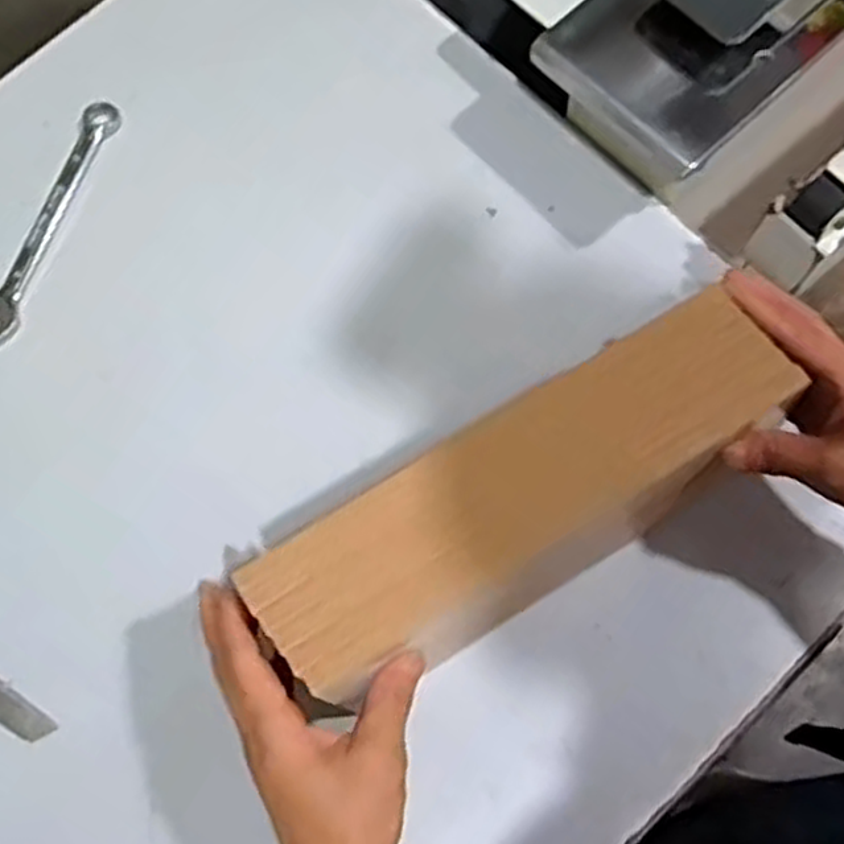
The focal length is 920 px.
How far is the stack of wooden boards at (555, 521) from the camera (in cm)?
48.1
